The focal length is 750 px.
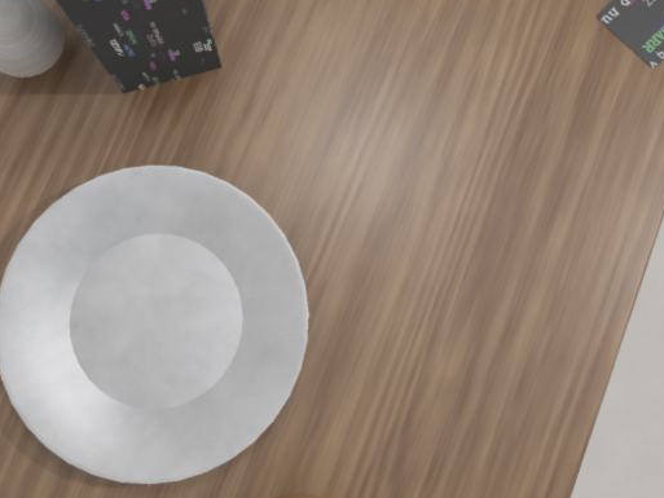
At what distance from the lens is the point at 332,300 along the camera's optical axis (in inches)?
19.56

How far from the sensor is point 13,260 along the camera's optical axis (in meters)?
0.47

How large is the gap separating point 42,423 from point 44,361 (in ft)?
0.13

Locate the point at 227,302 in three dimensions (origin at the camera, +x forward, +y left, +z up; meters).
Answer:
(0.491, 0.069, -0.035)

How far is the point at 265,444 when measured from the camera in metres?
0.48

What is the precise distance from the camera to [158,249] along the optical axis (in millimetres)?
494

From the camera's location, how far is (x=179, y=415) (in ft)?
1.57

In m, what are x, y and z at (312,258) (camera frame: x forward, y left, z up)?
(0.500, 0.013, -0.006)

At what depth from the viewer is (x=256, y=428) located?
1.526ft

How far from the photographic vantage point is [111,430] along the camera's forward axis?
1.546ft

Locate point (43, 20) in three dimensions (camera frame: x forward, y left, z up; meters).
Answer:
(0.469, 0.186, 0.148)

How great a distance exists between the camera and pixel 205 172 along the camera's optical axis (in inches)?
19.93

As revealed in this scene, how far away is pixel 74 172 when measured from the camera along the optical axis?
0.50 meters
